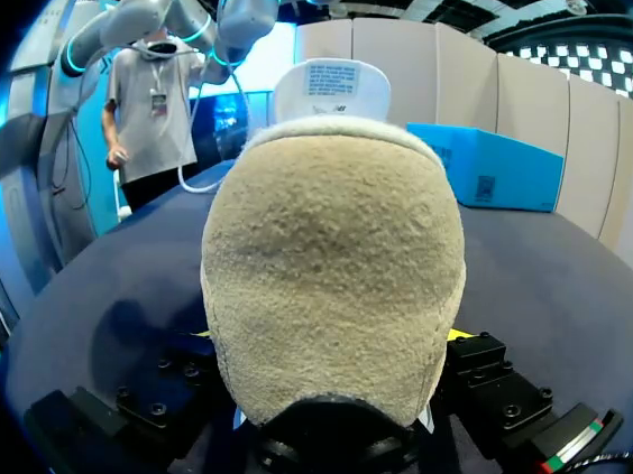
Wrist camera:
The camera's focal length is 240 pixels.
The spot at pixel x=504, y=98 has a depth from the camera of 140.3 cm.
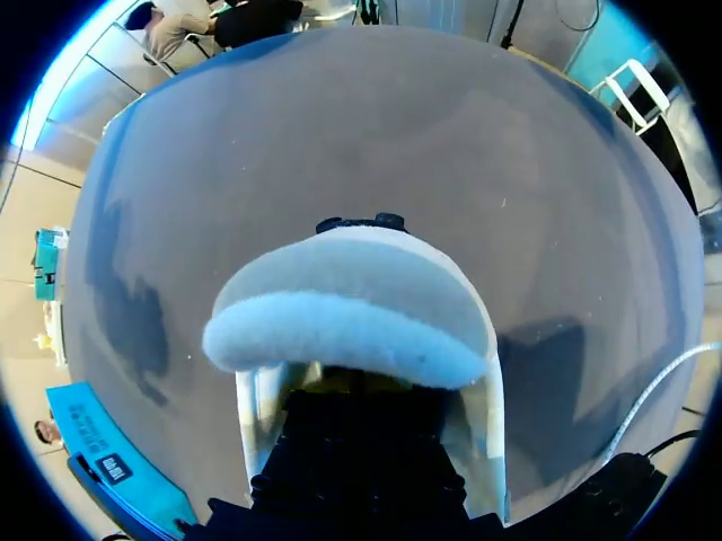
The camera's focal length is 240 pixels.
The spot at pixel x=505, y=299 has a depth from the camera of 12.9 cm.
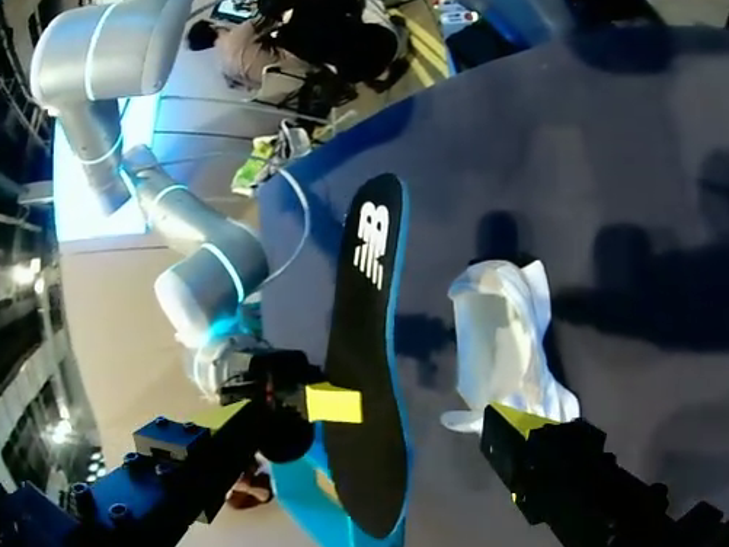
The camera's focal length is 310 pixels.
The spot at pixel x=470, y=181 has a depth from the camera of 39.0 cm.
